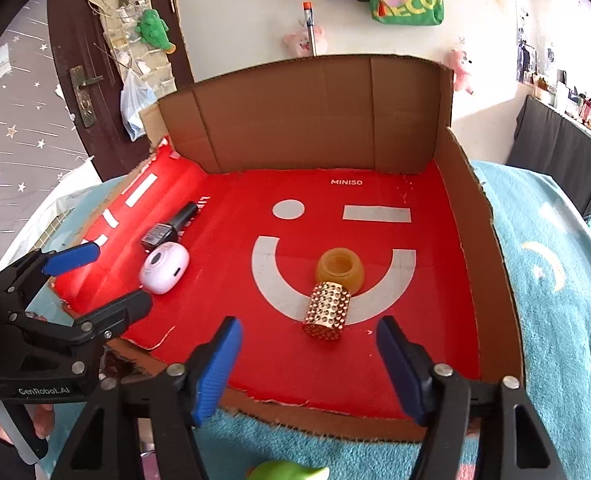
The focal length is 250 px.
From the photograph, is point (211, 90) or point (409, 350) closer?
point (409, 350)

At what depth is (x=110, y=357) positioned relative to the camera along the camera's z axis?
5.68 inches

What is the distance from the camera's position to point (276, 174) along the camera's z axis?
30.8cm

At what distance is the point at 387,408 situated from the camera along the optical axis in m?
0.112

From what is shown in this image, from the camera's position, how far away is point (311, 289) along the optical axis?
0.184 metres

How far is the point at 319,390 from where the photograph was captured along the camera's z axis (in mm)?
130

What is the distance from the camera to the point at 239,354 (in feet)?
0.510

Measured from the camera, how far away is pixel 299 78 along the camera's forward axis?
223mm

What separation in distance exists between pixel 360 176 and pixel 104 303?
0.314 metres

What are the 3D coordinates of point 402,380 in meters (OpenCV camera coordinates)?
(0.038, 0.050, 0.074)

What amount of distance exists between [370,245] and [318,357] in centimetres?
10.4

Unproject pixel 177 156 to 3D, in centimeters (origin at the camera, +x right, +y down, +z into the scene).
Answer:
(-17.5, -12.5, 33.0)

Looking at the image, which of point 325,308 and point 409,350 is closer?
point 409,350

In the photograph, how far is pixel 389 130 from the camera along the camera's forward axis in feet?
0.775

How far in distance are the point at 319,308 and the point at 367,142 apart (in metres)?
0.196

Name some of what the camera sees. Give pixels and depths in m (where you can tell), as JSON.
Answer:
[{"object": "red liner", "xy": [348, 374], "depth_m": 0.135}, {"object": "teal cloth", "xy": [553, 298]}, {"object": "black bottle", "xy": [169, 225], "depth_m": 0.241}, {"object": "amber round pot", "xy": [340, 268], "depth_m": 0.175}, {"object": "gold studded cylinder", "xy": [326, 310], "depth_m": 0.144}]

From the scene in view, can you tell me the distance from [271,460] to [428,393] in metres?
0.093

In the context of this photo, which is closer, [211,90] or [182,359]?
[182,359]
